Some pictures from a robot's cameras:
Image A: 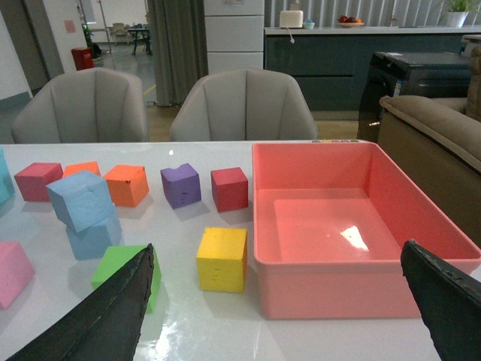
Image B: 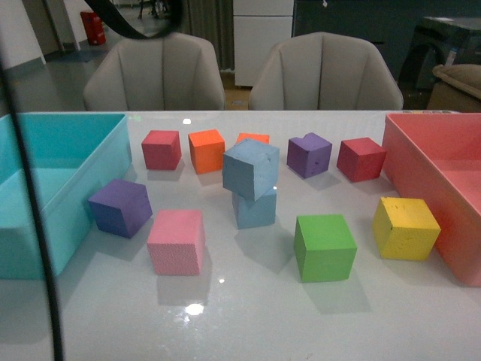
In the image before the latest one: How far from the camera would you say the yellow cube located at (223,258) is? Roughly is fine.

38 centimetres.

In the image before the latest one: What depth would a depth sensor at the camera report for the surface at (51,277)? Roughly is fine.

44 centimetres.

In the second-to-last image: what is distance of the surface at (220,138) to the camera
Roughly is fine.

105 centimetres.

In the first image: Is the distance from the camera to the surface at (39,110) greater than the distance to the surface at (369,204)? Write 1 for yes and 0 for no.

1

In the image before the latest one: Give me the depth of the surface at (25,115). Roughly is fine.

103 centimetres.

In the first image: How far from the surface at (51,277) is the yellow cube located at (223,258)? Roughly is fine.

27 centimetres.

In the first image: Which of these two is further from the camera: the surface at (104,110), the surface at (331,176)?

The surface at (104,110).

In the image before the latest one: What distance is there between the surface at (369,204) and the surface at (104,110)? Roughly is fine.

93 centimetres.

